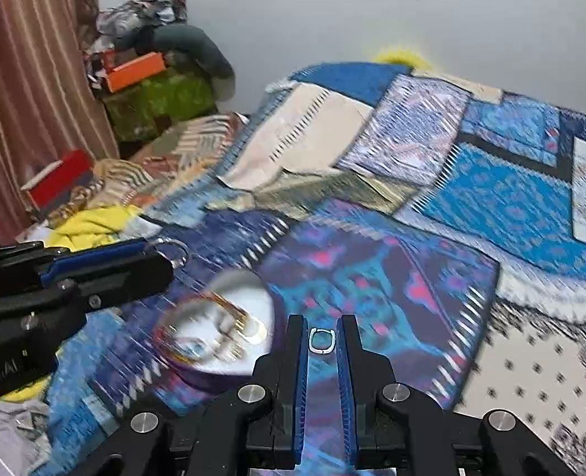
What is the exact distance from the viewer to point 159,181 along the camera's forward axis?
935 mm

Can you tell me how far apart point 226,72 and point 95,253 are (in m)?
1.737

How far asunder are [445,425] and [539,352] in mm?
203

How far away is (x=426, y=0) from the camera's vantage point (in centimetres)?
101.5

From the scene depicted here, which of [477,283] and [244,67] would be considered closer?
[477,283]

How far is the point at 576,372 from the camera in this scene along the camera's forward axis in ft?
0.581

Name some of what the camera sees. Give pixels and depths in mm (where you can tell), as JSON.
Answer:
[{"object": "small silver ring", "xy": [322, 340]}, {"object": "white bowl", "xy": [266, 312], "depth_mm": 255}]

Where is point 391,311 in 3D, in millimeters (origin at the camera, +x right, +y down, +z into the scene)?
(75, 56, 251)

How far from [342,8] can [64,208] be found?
1284 mm

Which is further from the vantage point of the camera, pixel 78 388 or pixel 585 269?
pixel 585 269

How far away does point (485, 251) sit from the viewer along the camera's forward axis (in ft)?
1.027

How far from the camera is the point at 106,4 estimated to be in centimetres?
158.6

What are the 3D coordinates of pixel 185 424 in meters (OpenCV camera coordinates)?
(-0.026, 0.044, 0.070)

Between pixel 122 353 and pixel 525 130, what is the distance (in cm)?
70.1

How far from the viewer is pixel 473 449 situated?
58mm

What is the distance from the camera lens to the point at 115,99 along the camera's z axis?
4.839 feet

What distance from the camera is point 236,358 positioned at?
0.232 m

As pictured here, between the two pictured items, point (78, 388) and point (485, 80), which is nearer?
point (78, 388)
